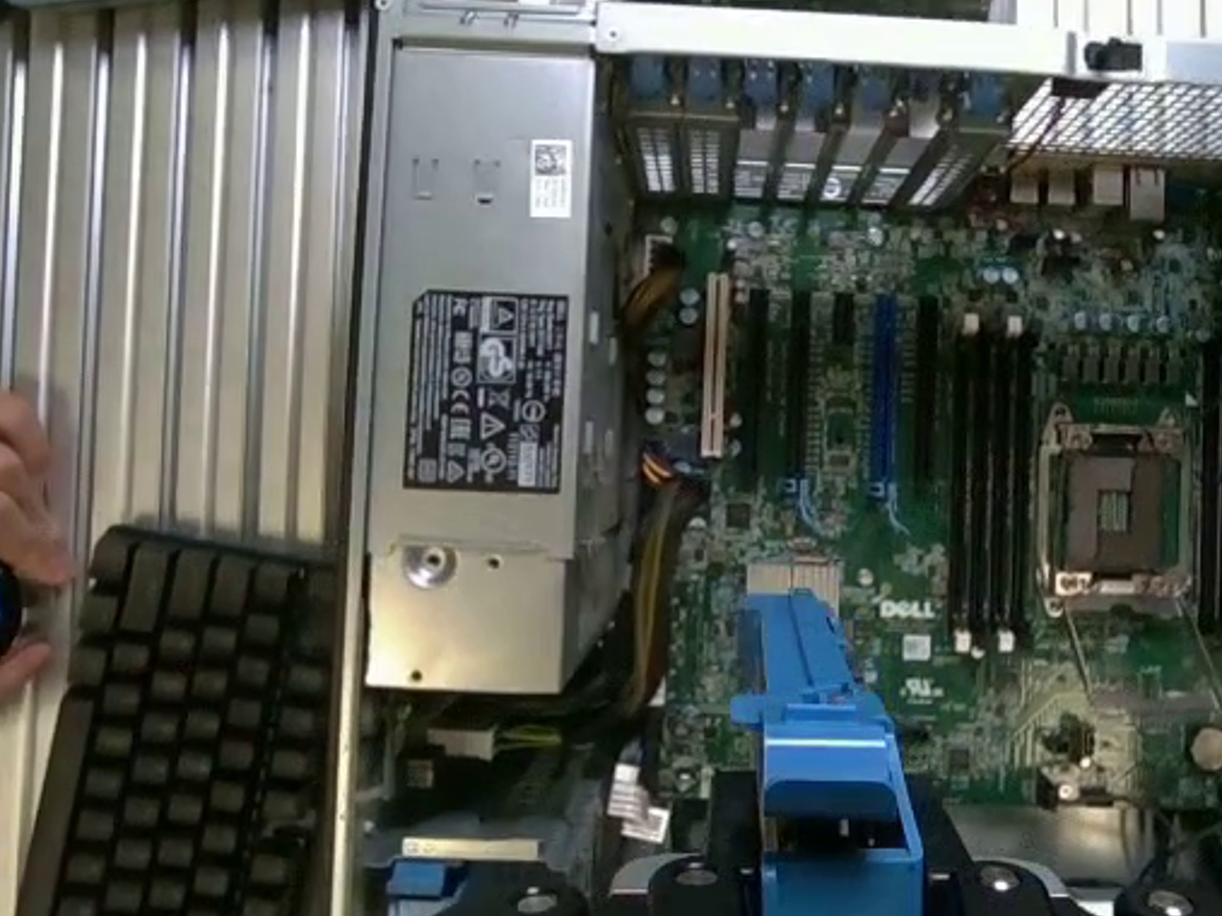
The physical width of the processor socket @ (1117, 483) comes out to 8 cm.
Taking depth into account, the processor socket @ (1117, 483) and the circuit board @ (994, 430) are 7 cm apart.
